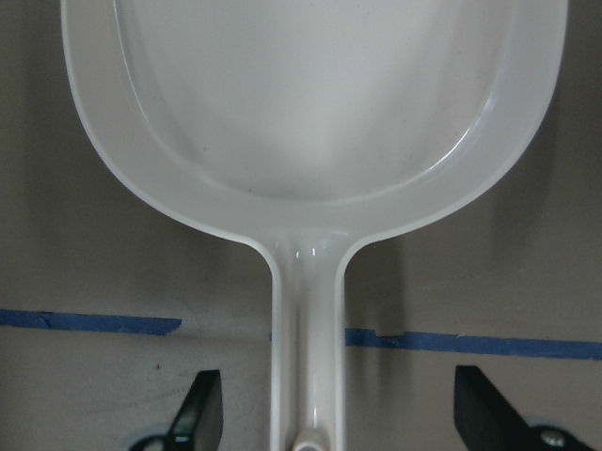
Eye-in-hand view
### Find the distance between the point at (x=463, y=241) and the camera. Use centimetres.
26.2 cm.

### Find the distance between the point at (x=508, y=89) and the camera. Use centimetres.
22.1 cm.

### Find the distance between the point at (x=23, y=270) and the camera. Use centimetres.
27.3 cm.

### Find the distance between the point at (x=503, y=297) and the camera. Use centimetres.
26.1 cm.

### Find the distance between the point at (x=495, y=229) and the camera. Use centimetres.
26.1 cm.

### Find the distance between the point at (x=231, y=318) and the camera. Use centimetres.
26.6 cm.

